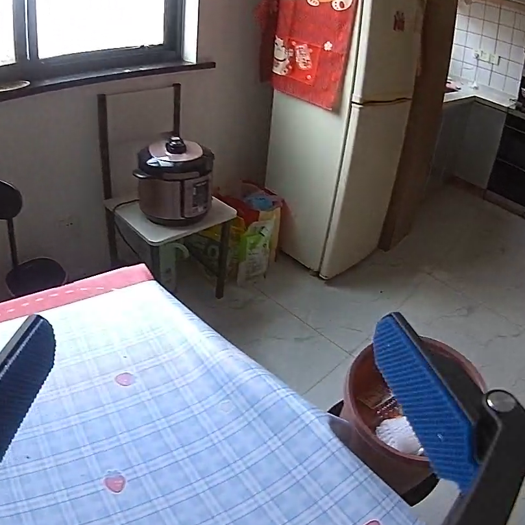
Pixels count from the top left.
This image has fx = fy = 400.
The pressure cooker is roughly 0.26 m across.
The depth at the brown round trash bin is 0.43 m.
The direct distance between the fridge at 332,165 and the pressure cooker at 174,170 works out to 0.70 m.
The pressure cooker and the fridge differ in depth, and the closer of them is the pressure cooker.
